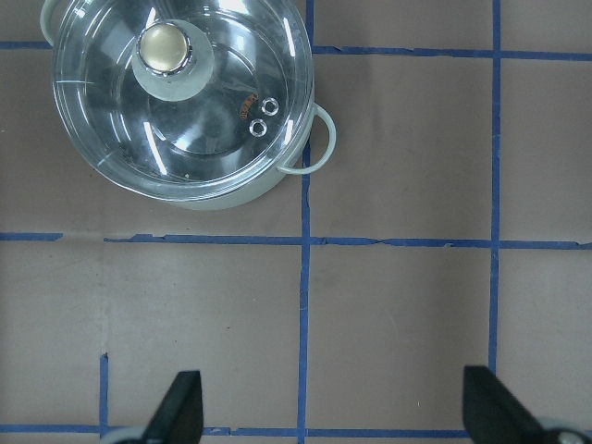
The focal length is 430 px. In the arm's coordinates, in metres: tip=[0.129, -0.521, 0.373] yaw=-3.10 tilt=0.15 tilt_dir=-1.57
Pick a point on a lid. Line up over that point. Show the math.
Lid: pixel (183, 97)
Spot straight below the gripper: (307, 287)
Offset right in the image ≈ -0.107 m
Offset up in the image ≈ 0.179 m
Image right, in the arm's axes = (cos(yaw), sin(yaw)) = (cos(-3.10), sin(-3.10)) = (-0.999, -0.042)
Image up, in the arm's axes = (-sin(yaw), cos(yaw)) = (0.042, -0.999)
Move = offset right * image right + offset up * image up = -0.107 * (-0.999, -0.042) + 0.179 * (0.042, -0.999) = (0.114, -0.174) m
Target = tip + move = (0.129, -0.521) + (0.114, -0.174) = (0.243, -0.695) m
Distance to move = sqrt(0.114^2 + (-0.174)^2) = 0.208 m
Lined up already (within 0.02 m)? 0.208 >= 0.02, so no
